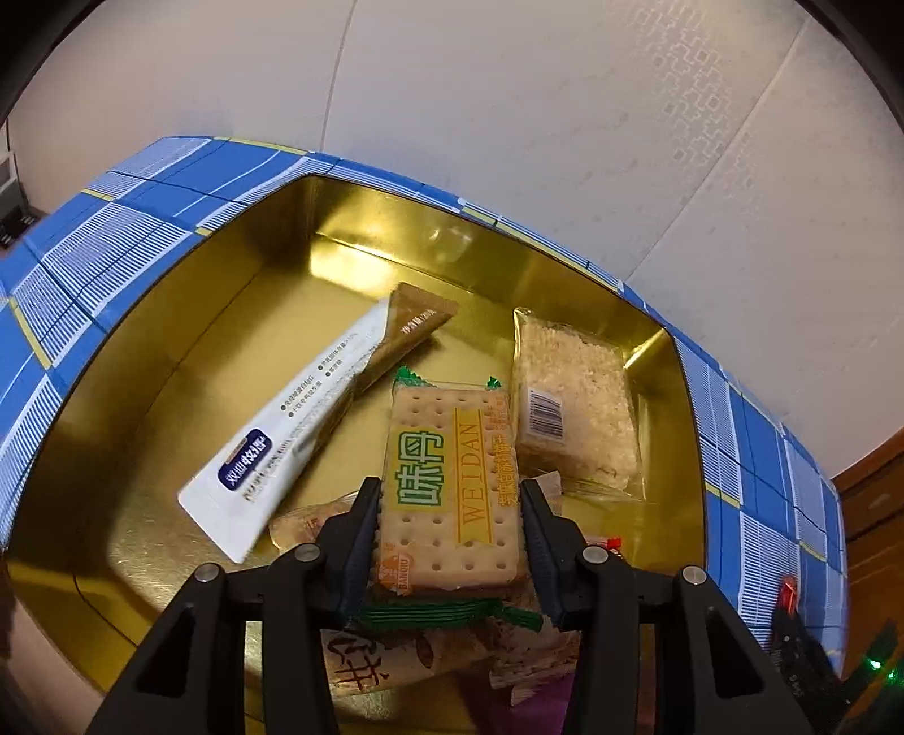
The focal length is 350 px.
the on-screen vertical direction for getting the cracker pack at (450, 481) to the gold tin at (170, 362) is up
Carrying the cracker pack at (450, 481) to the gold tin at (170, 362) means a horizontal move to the left in the frame.
